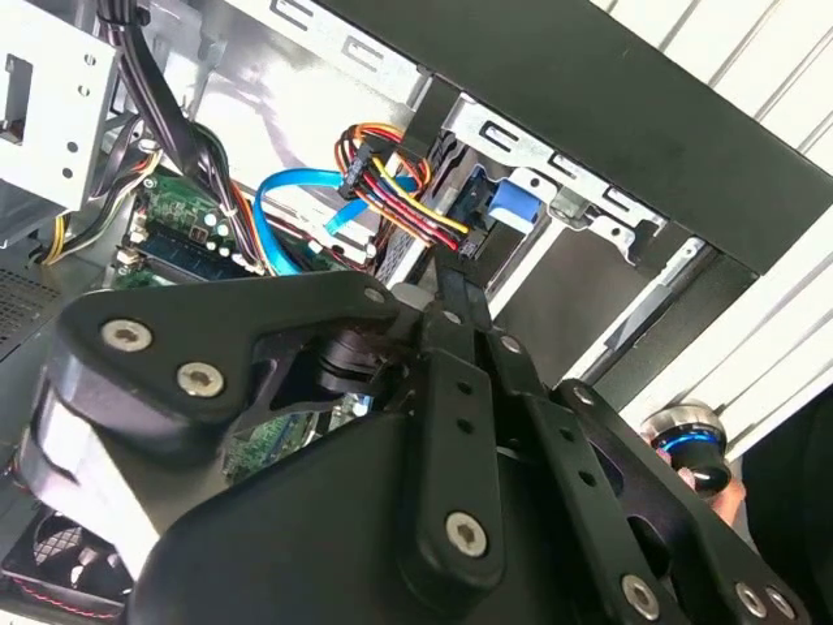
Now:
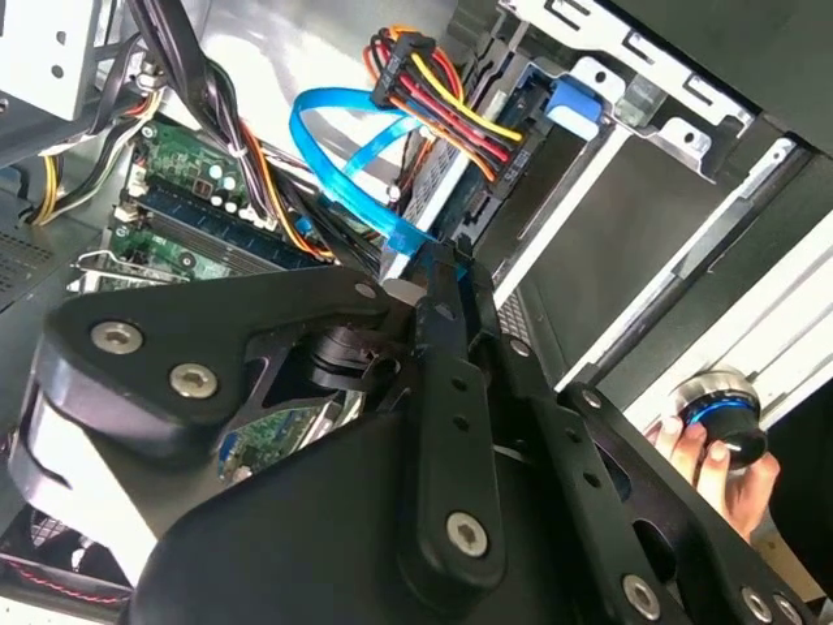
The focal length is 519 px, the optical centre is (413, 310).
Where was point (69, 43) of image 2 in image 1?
[77, 151]
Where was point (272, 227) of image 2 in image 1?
[261, 272]
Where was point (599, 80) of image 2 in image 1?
[534, 185]
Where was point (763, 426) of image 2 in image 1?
[729, 457]
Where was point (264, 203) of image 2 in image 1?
[253, 253]
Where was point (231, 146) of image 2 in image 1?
[222, 206]
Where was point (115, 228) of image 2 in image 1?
[117, 267]
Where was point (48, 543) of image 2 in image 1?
[50, 560]
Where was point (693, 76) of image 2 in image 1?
[610, 188]
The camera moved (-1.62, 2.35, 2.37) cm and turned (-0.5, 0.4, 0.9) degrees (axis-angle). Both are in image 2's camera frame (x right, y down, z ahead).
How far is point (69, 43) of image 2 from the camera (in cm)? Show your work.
Same point in image 1: (77, 151)
Lens distortion: small
Corrected for the turn = (77, 151) rotated by (0.5, -0.4, -0.9) degrees = (68, 151)
Disparity in y = 151 - 43 = 108 px
Pixels from centre = 151 - 310 = -159 px
Depth = (focal length * move down - pixels from centre * move ahead) / disparity = (519 * 2.35 - (-159) * 2.37) / 108 = (1219.65 - (-376.83)) / 108 = 1596.48 / 108 = 14.8 cm
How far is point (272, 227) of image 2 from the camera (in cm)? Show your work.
Same point in image 1: (261, 272)
Lens distortion: small
Corrected for the turn = (261, 272) rotated by (0.5, -0.4, -0.9) degrees = (256, 270)
Disparity in y = 270 - 227 = 43 px
Pixels from centre = 270 - 310 = -40 px
Depth = (focal length * move down - pixels from centre * move ahead) / disparity = (519 * 2.35 - (-40) * 2.37) / 43 = (1219.65 - (-94.8)) / 43 = 1314.45 / 43 = 30.6 cm
